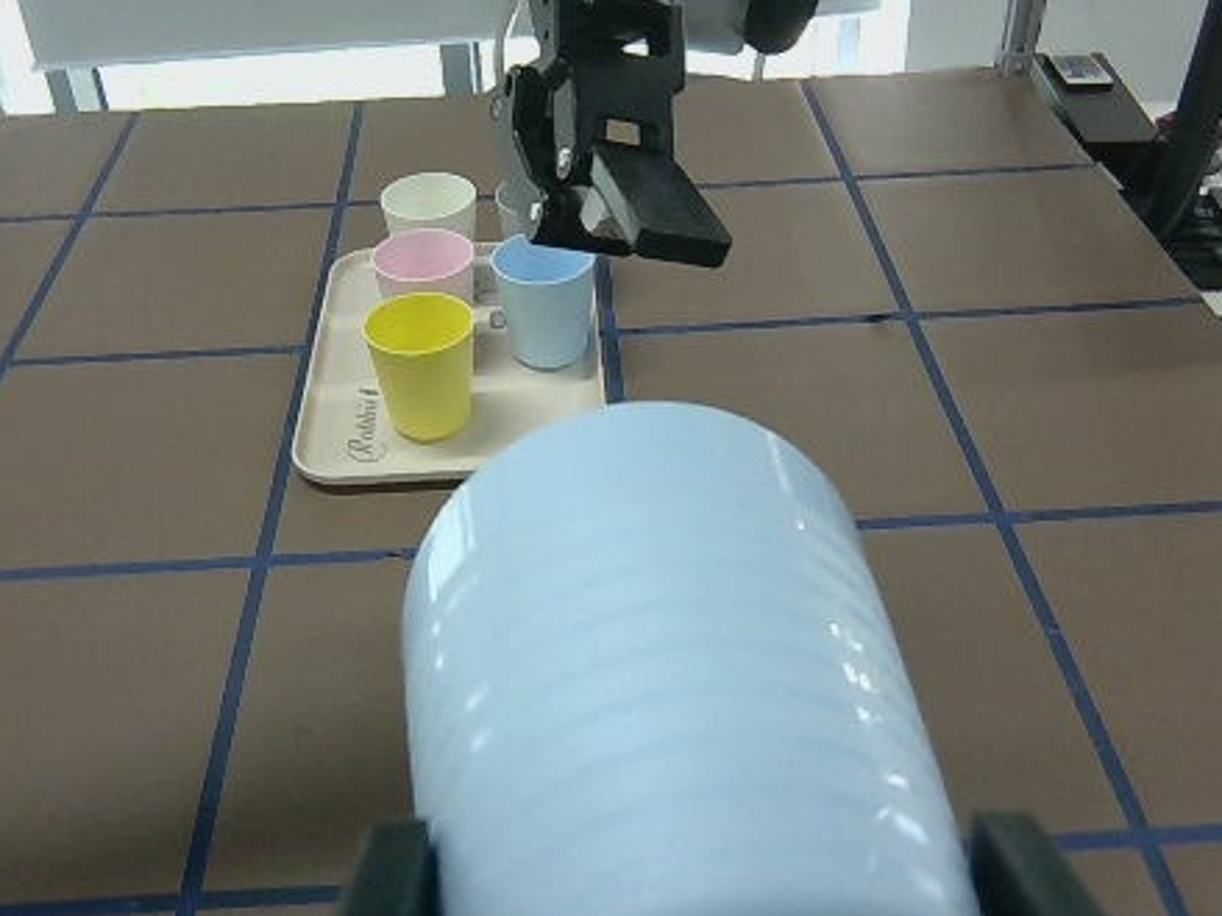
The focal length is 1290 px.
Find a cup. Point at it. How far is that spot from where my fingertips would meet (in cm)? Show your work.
Where the fingertips would meet: pixel (699, 884), depth ≈ 16.0 cm
Cup: pixel (421, 332), depth ≈ 92.2 cm
Ahead = object depth - fingertip depth = 92.2 - 16.0 = 76.2 cm
Right of the fingertips ≈ -14.2 cm
Down from the fingertips ≈ -11.8 cm
Total distance = √(ahead² + right² + down²) = √(76.2² + (-14.2)² + (-11.8)²) = 78.4 cm
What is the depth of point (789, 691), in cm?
15.1
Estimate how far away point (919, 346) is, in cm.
100.5
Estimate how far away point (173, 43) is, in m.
2.105
